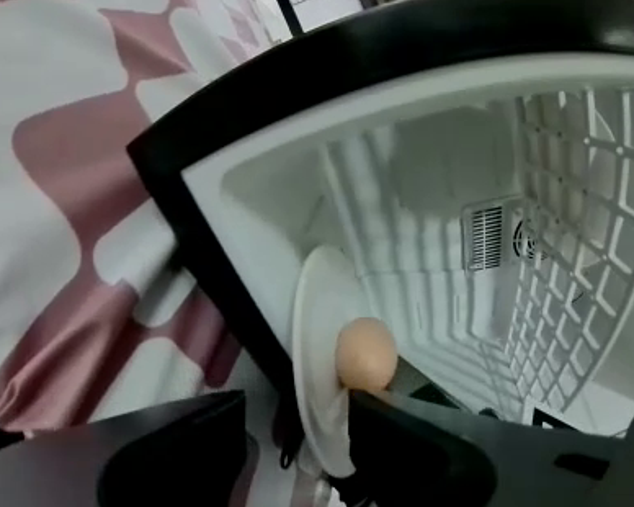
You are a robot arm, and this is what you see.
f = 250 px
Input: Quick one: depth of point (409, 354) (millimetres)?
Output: 376
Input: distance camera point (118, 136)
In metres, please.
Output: 0.100
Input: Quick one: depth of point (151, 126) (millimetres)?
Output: 76
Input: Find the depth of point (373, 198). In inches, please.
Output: 11.1
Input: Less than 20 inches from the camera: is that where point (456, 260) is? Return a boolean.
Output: true
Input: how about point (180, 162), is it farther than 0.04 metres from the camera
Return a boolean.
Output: true
